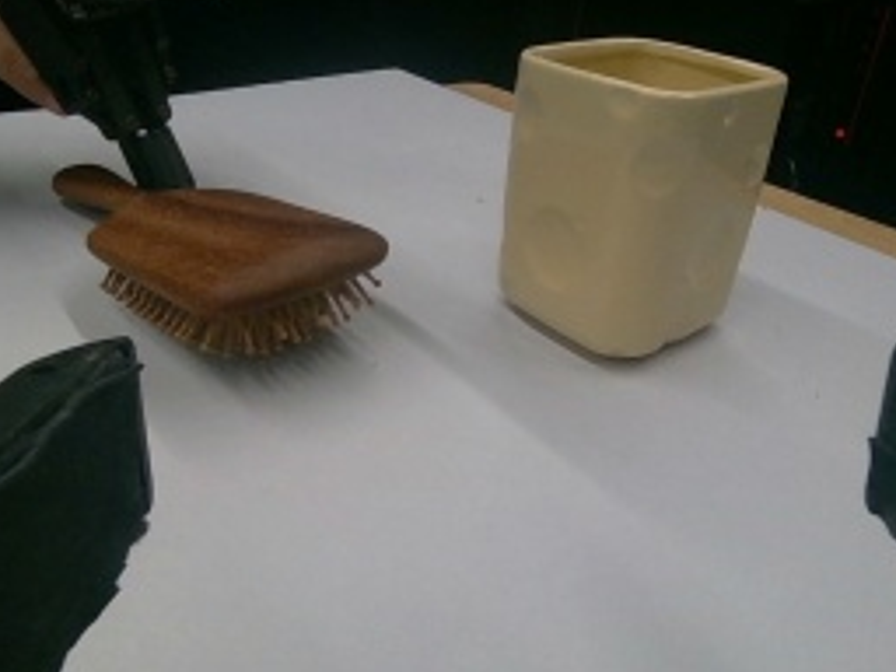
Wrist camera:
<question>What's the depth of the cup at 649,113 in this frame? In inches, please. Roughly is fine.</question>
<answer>Roughly 10 in.</answer>
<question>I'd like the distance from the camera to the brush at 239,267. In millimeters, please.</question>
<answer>Roughly 259 mm.</answer>
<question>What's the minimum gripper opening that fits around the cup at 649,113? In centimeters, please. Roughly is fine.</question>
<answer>Roughly 10 cm.</answer>
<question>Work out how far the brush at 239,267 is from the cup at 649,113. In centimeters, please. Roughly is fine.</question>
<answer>Roughly 15 cm.</answer>
